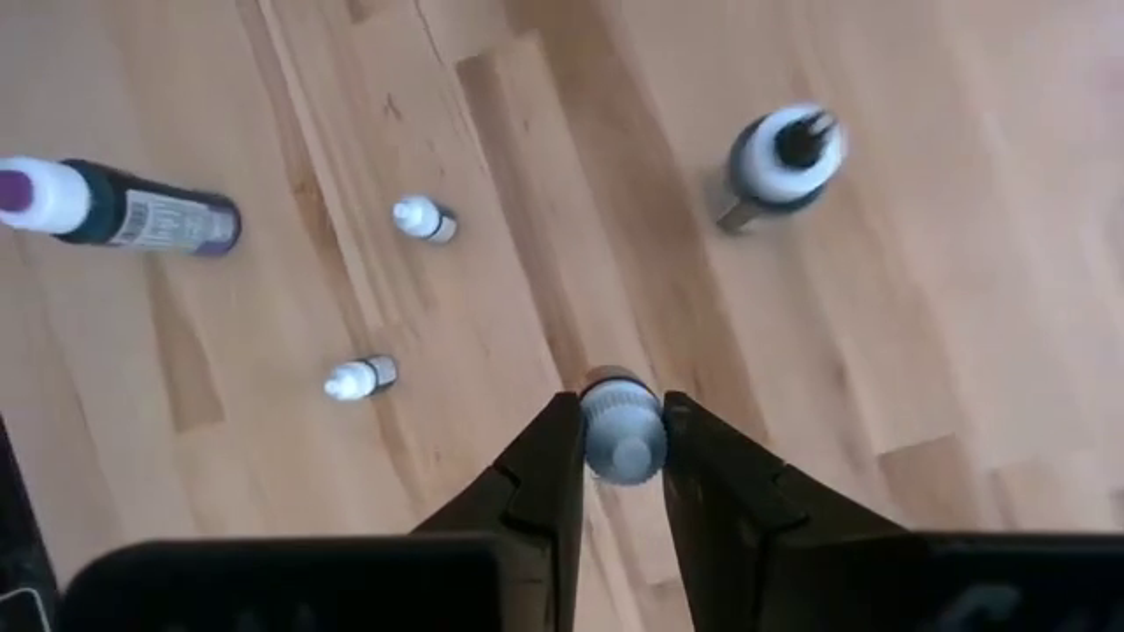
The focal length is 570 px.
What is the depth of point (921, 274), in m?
0.263
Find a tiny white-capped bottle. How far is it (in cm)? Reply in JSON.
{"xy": [364, 376], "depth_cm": 26.6}
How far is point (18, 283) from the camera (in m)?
0.324
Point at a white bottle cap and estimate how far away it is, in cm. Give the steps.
Pixel: (44, 190)
Opposite edges: (45, 162), (45, 232)
Span in pixels = 232 − 162 = 70 px
Actual span ≈ 2.6 cm
Distance from the camera = focal length × actual span / span in pixels = 570 × 2.6 / 70 = 21.2 cm
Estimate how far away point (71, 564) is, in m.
0.324
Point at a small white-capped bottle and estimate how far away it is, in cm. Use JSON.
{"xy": [424, 218], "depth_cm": 25.3}
